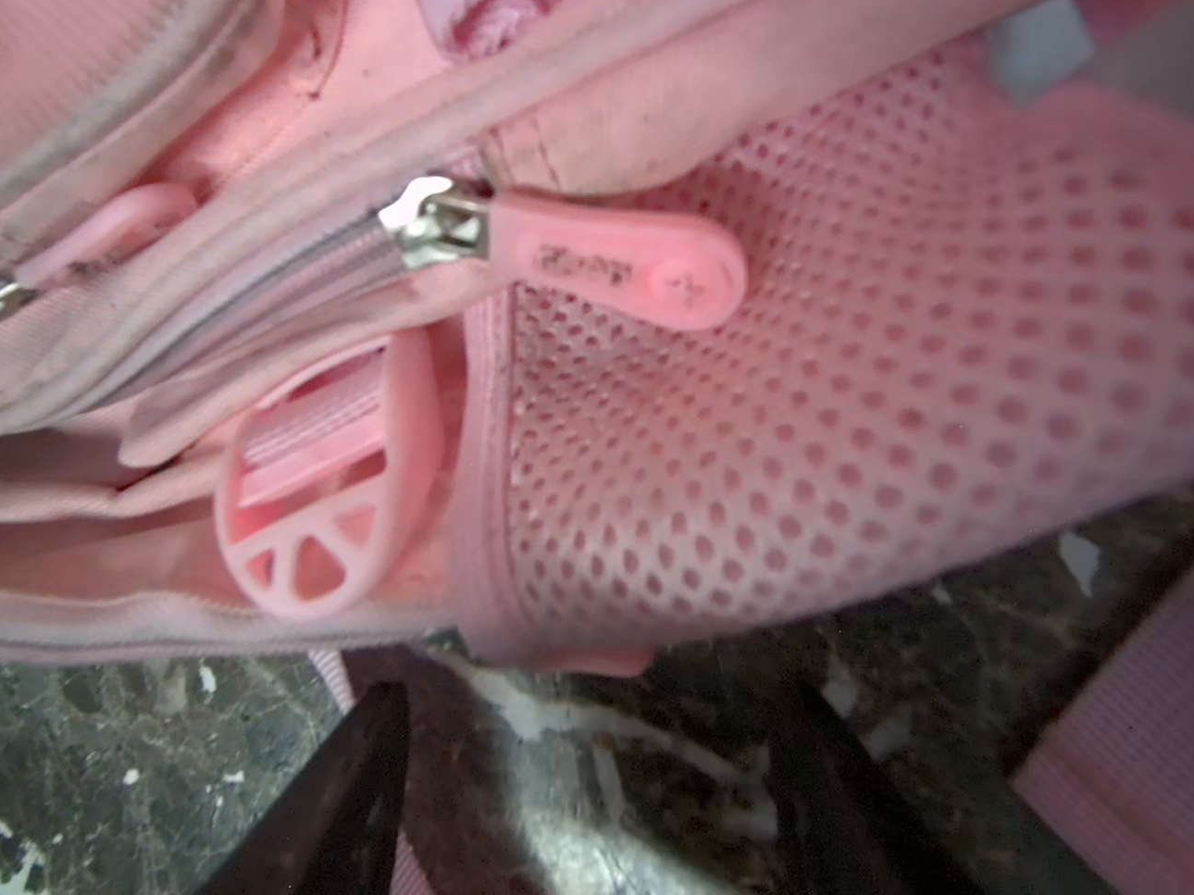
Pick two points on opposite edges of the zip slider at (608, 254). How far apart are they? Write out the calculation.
Physical size ≈ 4.3 cm
Edge pixels: (391, 205), (745, 286)
Size in the image = √((745 - 391)² + (286 - 205)²) = 363 px
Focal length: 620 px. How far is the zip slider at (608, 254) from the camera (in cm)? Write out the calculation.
Distance from the camera = focal length × physical size / size in the image = 620 × 4.3 / 363 = 7.3 cm
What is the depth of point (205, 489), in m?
0.109
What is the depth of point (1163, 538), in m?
0.092
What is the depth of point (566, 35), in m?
0.070
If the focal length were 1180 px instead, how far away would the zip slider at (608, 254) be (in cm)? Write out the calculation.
Distance from the camera = focal length × physical size / size in the image = 1180 × 4.3 / 363 = 14.0 cm
